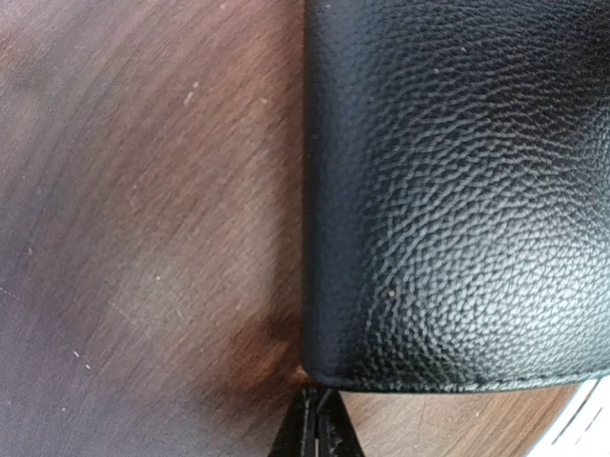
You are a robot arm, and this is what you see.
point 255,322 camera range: 9.0 cm
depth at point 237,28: 8.2 cm
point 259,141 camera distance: 8.6 cm
